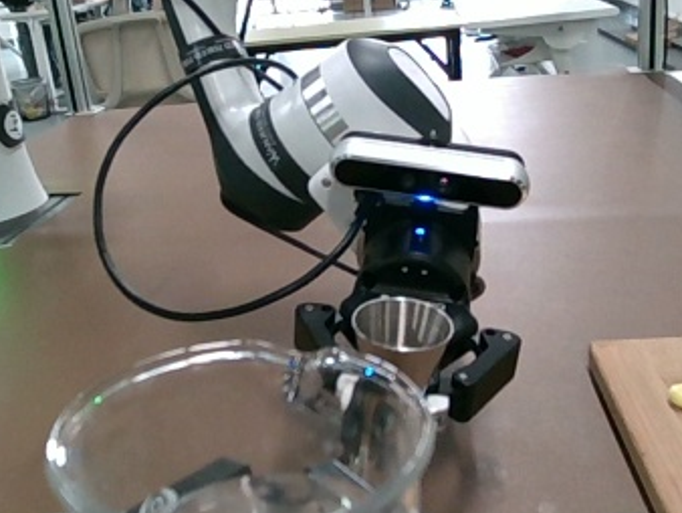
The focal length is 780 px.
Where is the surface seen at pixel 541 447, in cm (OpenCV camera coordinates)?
(12.3, 11.6, 48.8)

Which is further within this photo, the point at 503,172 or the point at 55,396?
the point at 55,396

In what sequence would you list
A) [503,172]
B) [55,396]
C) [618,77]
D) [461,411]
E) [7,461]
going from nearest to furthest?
[461,411] < [503,172] < [7,461] < [55,396] < [618,77]

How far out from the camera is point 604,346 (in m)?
0.55

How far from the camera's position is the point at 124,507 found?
0.14 meters

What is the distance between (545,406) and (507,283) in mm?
188

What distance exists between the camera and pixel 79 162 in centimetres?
123.8

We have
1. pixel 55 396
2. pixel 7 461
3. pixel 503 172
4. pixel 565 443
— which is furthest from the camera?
pixel 55 396

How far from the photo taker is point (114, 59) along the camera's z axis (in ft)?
8.02

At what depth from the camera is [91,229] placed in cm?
93.3

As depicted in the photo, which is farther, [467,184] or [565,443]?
[565,443]

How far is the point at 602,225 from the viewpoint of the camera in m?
0.80

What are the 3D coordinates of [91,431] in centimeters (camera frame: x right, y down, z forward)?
(-4.2, 2.9, 13.3)

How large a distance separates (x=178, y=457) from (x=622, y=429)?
15.54 inches

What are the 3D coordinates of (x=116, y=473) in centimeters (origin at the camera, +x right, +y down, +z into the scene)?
(-3.8, 3.6, 13.5)

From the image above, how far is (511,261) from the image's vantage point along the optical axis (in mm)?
741

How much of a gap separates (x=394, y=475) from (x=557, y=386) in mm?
444

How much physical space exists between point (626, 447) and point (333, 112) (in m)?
0.28

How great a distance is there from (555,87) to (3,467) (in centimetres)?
117.3

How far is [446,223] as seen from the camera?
472 millimetres

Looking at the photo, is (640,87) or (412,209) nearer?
(412,209)

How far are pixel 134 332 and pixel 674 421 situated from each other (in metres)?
0.43

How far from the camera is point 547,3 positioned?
2.77m
